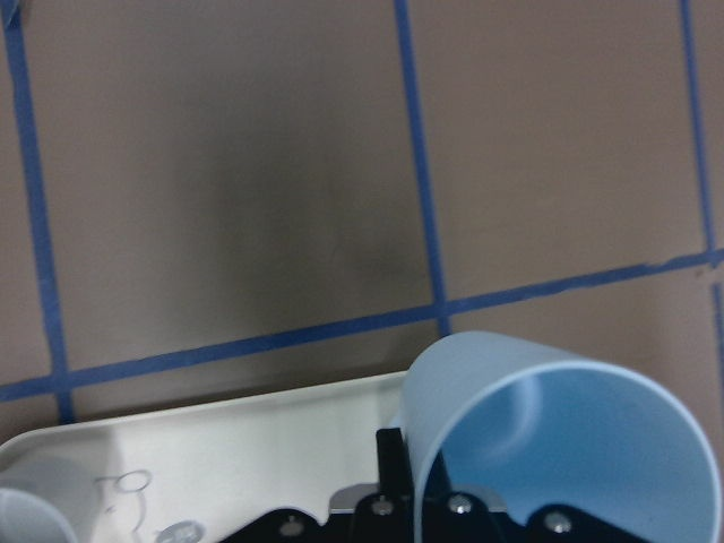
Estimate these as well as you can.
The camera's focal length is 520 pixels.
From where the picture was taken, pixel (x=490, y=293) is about 14.8 inches away.
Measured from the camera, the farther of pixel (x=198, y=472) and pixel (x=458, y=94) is pixel (x=458, y=94).
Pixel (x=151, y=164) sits 12.6 inches from the camera.
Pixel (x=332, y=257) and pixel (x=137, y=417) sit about 6.0 inches from each other.
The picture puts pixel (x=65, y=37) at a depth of 12.1 inches.
